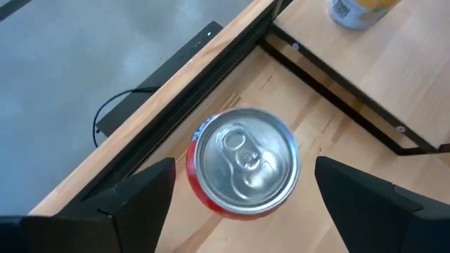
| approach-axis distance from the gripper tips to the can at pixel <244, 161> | 0.5 centimetres |
